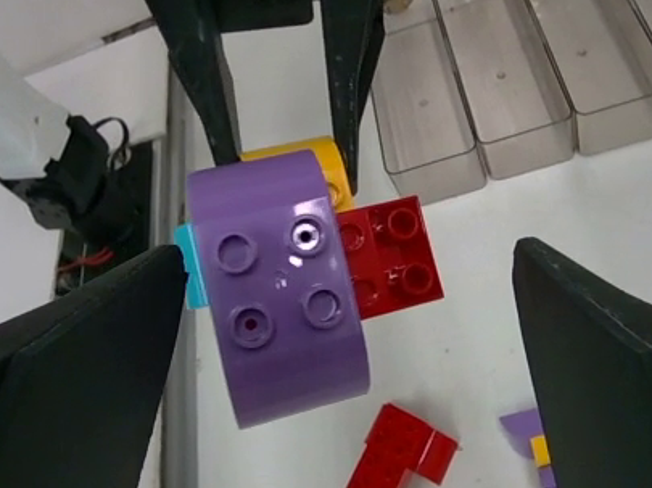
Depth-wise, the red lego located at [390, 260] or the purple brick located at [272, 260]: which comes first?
the purple brick

